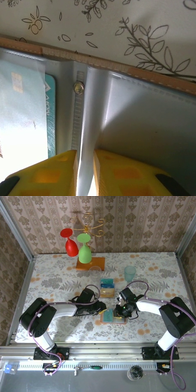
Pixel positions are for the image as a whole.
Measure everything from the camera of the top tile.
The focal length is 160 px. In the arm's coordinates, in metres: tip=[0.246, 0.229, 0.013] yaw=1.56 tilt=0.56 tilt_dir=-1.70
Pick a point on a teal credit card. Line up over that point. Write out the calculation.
Teal credit card: pixel (50, 116)
Where the gripper would land: (87, 157)
Error right in the image: about -0.018 m
Error up in the image: about 0.026 m
Image right, in the arm's axes = (cos(yaw), sin(yaw)) = (cos(1.56), sin(1.56)) = (0.011, 1.000)
Image up, in the arm's axes = (-sin(yaw), cos(yaw)) = (-1.000, 0.011)
Move = error right * image right + error up * image up = -0.018 * (0.011, 1.000) + 0.026 * (-1.000, 0.011) = (-0.026, -0.018) m
New position = tip + move = (0.246, 0.229) + (-0.026, -0.018) = (0.220, 0.211) m
Length of the move = sqrt((-0.026)^2 + (-0.018)^2) = 0.032 m
Lined up already (within 0.02 m)? 0.032 >= 0.02, so no
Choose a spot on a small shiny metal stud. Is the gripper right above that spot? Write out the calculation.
Small shiny metal stud: pixel (78, 87)
Where the gripper would land: (87, 157)
Error right in the image: about -0.004 m
Error up in the image: about 0.042 m
Image right, in the arm's axes = (cos(yaw), sin(yaw)) = (cos(1.56), sin(1.56)) = (0.011, 1.000)
Image up, in the arm's axes = (-sin(yaw), cos(yaw)) = (-1.000, 0.011)
Move = error right * image right + error up * image up = -0.004 * (0.011, 1.000) + 0.042 * (-1.000, 0.011) = (-0.042, -0.004) m
New position = tip + move = (0.246, 0.229) + (-0.042, -0.004) = (0.204, 0.225) m
Length of the move = sqrt((-0.042)^2 + (-0.004)^2) = 0.042 m
Lined up (within 0.02 m)? 0.042 >= 0.02, so no
